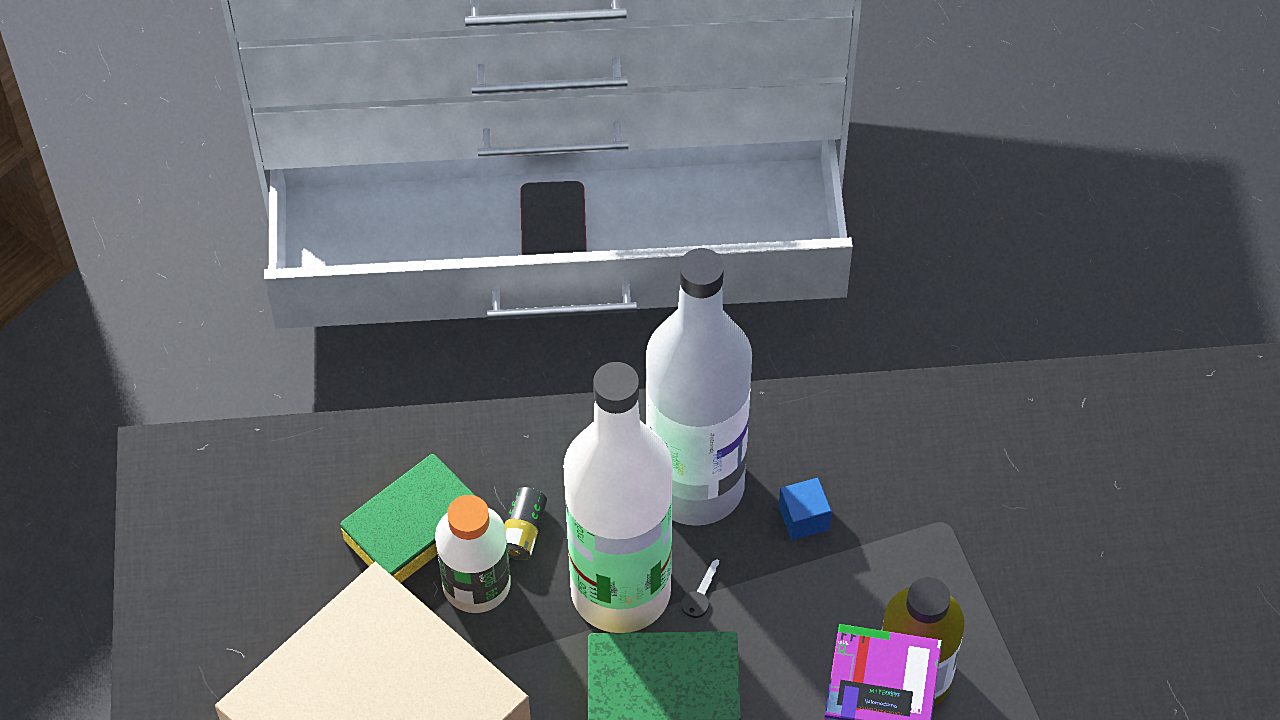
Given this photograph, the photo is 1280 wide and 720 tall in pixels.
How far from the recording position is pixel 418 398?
2990 mm

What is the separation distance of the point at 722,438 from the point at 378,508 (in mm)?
278

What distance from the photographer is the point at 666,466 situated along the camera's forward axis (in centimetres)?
184.1

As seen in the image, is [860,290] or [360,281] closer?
[360,281]

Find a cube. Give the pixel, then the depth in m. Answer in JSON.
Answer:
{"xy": [805, 508], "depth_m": 2.010}

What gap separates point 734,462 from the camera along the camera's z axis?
1979 millimetres

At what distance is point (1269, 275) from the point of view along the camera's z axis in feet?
10.081

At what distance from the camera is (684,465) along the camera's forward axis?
1961mm

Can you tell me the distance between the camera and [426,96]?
2785 millimetres

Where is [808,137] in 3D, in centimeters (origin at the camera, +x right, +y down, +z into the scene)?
(18.4, -24.2, 288.8)

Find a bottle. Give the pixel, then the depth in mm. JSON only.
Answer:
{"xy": [619, 510], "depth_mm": 1829}

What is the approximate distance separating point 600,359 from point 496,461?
37.54 inches

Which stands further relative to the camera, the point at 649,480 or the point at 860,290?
the point at 860,290

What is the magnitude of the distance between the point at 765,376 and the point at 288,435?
3.323 ft

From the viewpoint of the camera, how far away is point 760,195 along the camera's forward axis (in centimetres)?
298.9

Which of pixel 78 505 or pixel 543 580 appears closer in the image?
pixel 543 580

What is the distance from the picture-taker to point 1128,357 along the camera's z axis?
2116 mm

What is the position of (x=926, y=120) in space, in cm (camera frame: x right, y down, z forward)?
(34.5, -28.8, 319.3)

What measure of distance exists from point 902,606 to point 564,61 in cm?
103.1
